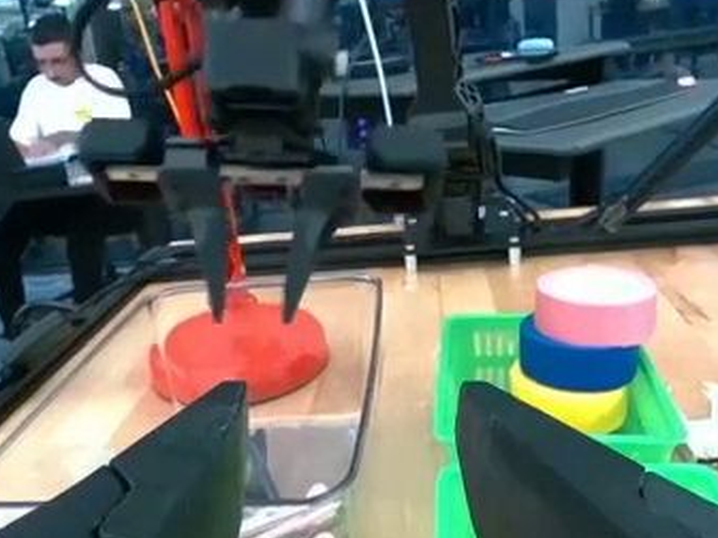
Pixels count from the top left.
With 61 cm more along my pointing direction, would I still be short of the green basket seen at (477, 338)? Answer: nope
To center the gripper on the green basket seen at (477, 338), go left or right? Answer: right
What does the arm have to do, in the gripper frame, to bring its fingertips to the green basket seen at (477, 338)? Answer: 11.8 cm to the right, 13.5 cm down, 33.4 cm forward
